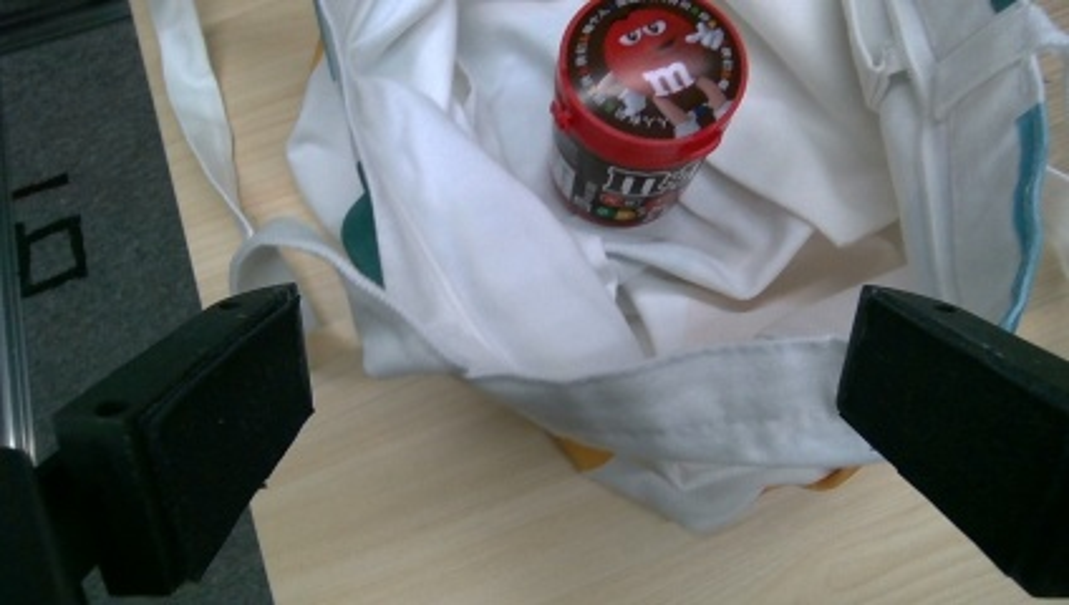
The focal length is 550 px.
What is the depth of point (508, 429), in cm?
23.3
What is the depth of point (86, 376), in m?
0.888
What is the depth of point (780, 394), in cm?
13.8
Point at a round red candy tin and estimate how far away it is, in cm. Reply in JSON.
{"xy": [651, 64], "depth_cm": 18.0}
